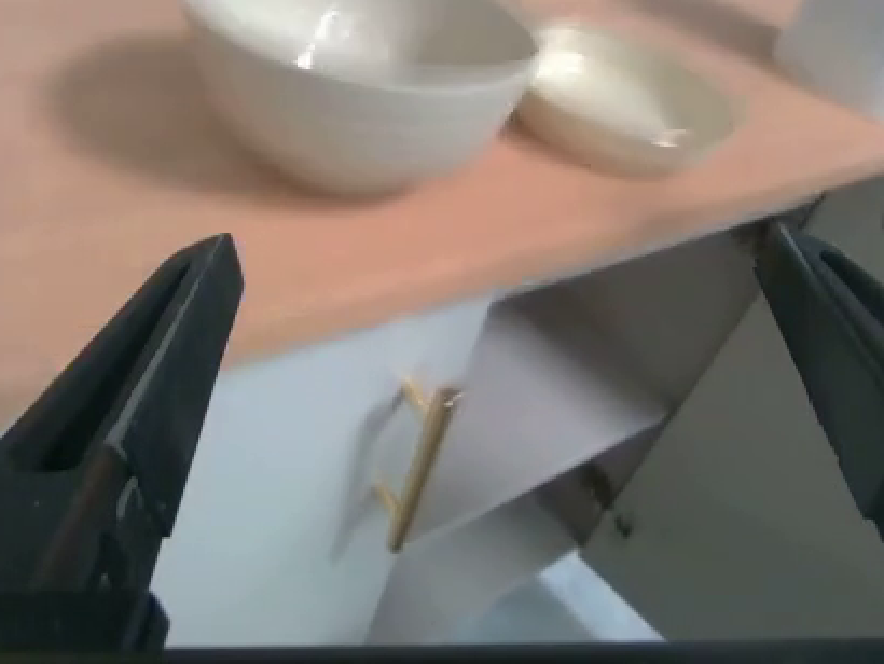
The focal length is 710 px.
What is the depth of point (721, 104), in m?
0.443
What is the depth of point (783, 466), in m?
0.693
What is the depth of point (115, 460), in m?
0.081
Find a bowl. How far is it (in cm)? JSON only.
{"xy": [363, 57], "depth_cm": 37.3}
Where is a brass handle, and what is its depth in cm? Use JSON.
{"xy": [436, 406], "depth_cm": 35.9}
